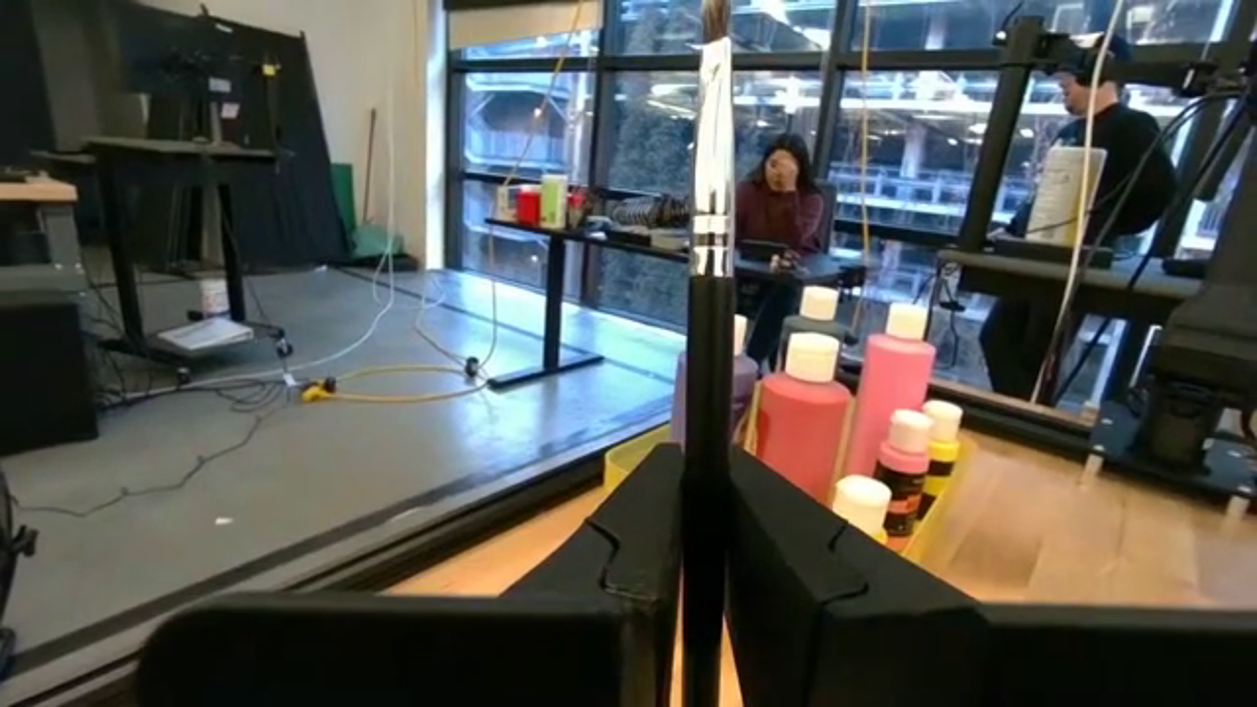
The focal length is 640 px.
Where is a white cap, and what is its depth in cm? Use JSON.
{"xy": [814, 346], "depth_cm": 34.7}
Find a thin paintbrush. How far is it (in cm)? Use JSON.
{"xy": [710, 346], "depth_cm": 8.4}
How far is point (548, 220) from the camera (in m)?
2.648
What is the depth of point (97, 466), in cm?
201.0
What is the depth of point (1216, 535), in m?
0.524
